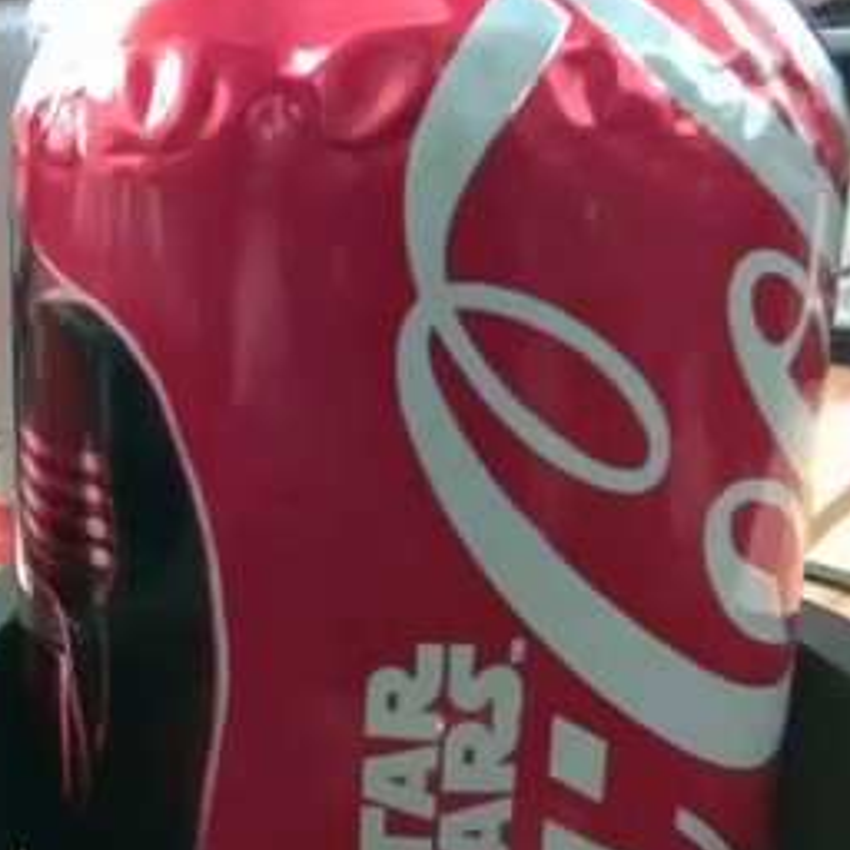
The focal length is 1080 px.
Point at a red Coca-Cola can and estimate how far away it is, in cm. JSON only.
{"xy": [429, 170], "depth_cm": 6.8}
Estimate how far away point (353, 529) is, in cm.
7.4
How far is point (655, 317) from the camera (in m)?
0.072
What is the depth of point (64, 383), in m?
0.081
